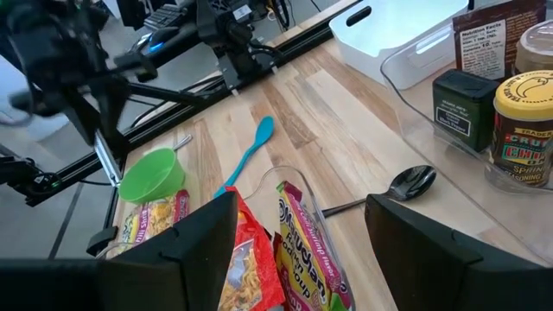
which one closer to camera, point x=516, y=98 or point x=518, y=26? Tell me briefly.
That's point x=516, y=98.
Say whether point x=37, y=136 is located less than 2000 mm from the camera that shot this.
no
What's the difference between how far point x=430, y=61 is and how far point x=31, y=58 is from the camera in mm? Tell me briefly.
87 mm behind.
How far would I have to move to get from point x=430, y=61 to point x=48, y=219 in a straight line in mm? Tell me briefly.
Straight line: 3080 mm.
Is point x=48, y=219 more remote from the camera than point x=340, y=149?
yes
